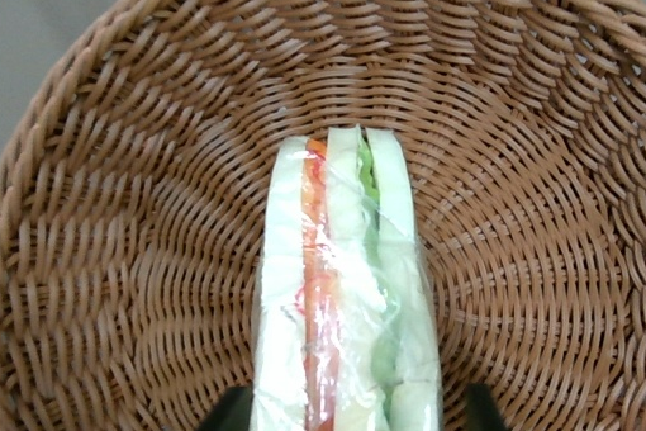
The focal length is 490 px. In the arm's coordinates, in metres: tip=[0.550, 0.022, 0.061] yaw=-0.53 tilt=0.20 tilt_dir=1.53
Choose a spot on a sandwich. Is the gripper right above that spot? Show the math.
Sandwich: pixel (342, 328)
Spot straight below the gripper: (353, 379)
Gap right in the picture ~ 0.003 m
Gap up in the picture ~ 0.024 m
Picture right, in the arm's axes = (cos(yaw), sin(yaw)) = (cos(-0.53), sin(-0.53)) = (0.863, -0.506)
Picture up, in the arm's axes = (-sin(yaw), cos(yaw)) = (0.506, 0.863)
Move = gap right * picture right + gap up * picture up = 0.003 * (0.863, -0.506) + 0.024 * (0.506, 0.863) = (0.015, 0.019) m
Goal = tip + move = (0.550, 0.022) + (0.015, 0.019) = (0.565, 0.041) m
Distance to move = sqrt(0.015**2 + 0.019**2) = 0.024 m
Lined up (within 0.02 m)? 0.024 >= 0.02, so no
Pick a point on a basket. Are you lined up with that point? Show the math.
Basket: pixel (589, 227)
Spot straight below the gripper: (353, 379)
Gap right in the picture ~ 0.093 m
Gap up in the picture ~ 0.050 m
Picture right, in the arm's axes = (cos(yaw), sin(yaw)) = (cos(-0.53), sin(-0.53)) = (0.863, -0.506)
Picture up, in the arm's axes = (-sin(yaw), cos(yaw)) = (0.506, 0.863)
Move = gap right * picture right + gap up * picture up = 0.093 * (0.863, -0.506) + 0.050 * (0.506, 0.863) = (0.106, -0.004) m
Goal = tip + move = (0.550, 0.022) + (0.106, -0.004) = (0.656, 0.018) m
Distance to move = sqrt(0.106**2 + (-0.004)**2) = 0.106 m
Lined up (within 0.02 m)? 0.106 >= 0.02, so no
